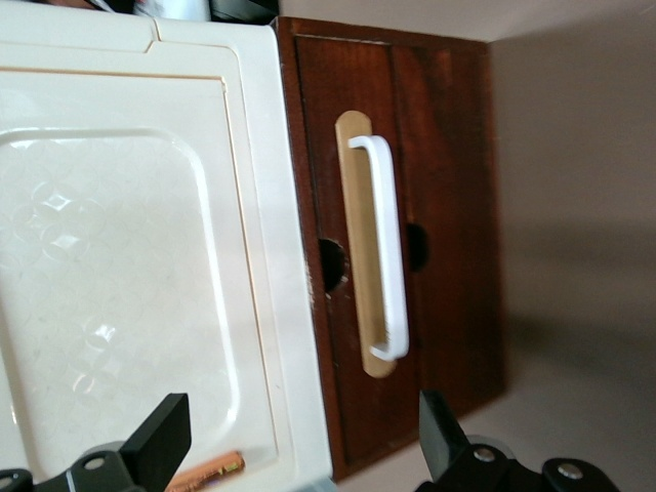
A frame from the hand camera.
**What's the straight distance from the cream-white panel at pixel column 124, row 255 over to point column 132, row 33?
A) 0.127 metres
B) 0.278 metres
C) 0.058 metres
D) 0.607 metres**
A

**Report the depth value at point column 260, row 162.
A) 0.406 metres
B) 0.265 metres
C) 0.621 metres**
B

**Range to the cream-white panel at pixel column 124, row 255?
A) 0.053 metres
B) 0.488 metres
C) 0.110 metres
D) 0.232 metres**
D

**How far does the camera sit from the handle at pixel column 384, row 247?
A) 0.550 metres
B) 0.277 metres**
B

